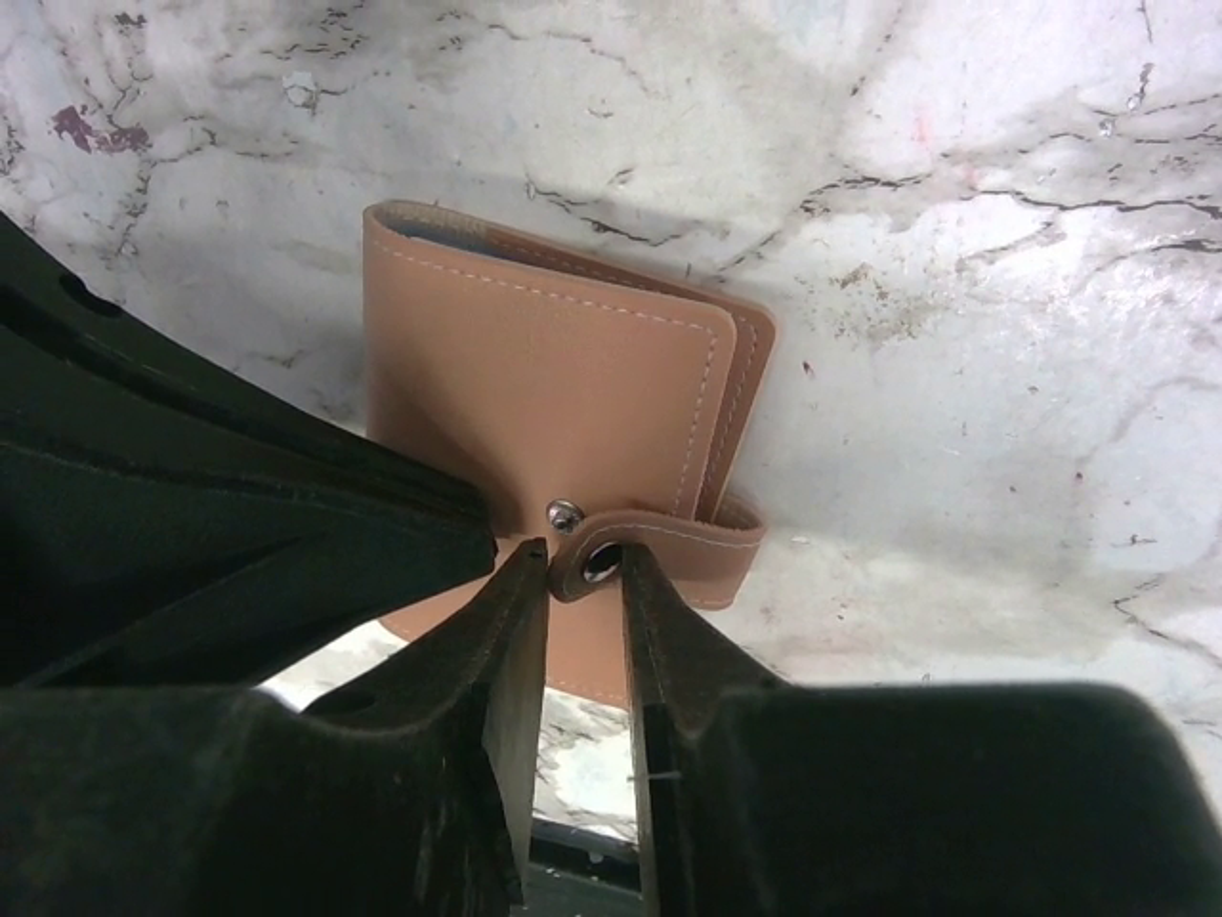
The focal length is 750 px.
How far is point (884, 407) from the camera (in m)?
0.140
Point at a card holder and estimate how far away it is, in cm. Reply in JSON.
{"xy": [543, 392], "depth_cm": 13.7}
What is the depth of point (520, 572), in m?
0.126
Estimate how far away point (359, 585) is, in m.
0.139
